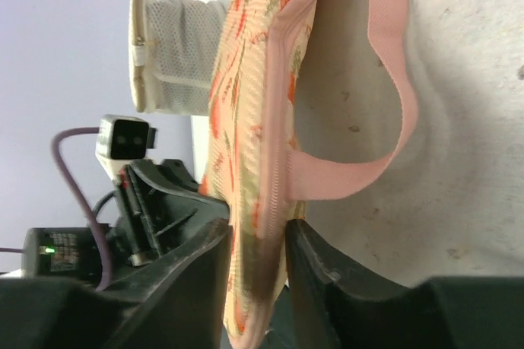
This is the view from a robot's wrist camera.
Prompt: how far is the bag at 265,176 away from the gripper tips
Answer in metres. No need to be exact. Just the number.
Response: 0.03

